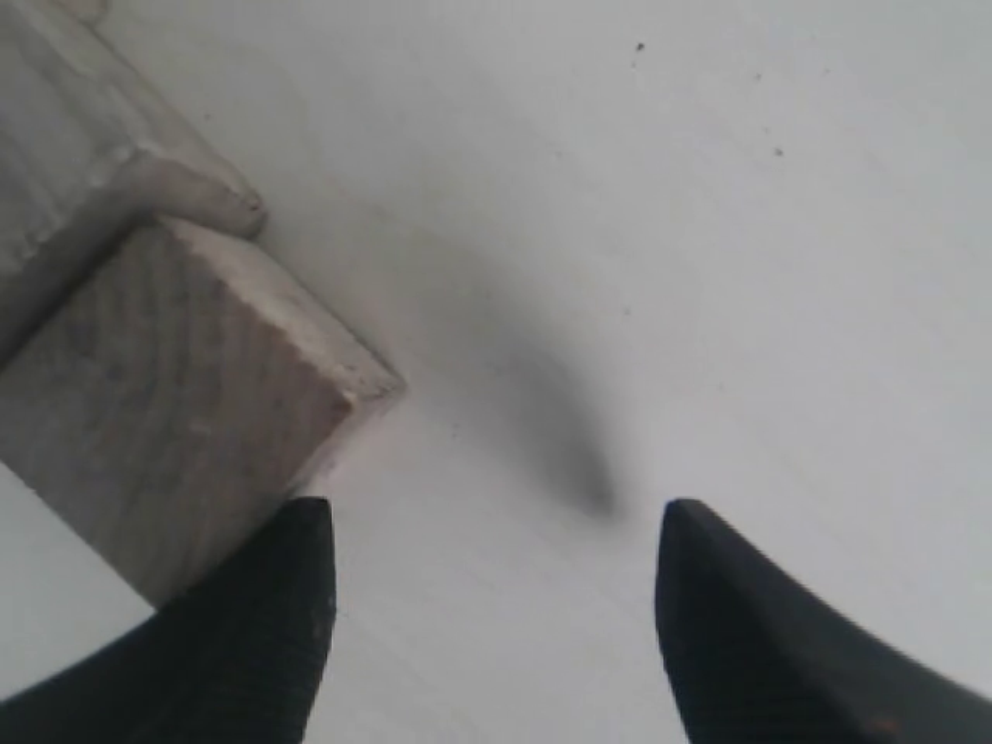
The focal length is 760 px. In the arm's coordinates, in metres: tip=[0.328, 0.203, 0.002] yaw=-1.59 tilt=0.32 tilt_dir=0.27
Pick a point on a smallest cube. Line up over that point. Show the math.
Smallest cube: at (171, 403)
Spot straight below the gripper: (511, 513)
Error right in the image ≈ -0.043 m
Error up in the image ≈ 0.026 m
Image right, in the arm's axes = (cos(yaw), sin(yaw)) = (cos(-1.59), sin(-1.59)) = (-0.019, -1.000)
Image up, in the arm's axes = (-sin(yaw), cos(yaw)) = (1.000, -0.019)
Move = error right × image right + error up × image up = -0.043 × (-0.019, -1.000) + 0.026 × (1.000, -0.019) = (0.027, 0.043) m
Goal = tip + move = (0.328, 0.203) + (0.027, 0.043) = (0.355, 0.246) m
Length of the move = √(0.027² + 0.043²) = 0.051 m
Lined up before the move (within 0.02 m)? 0.051 ≥ 0.02, so no
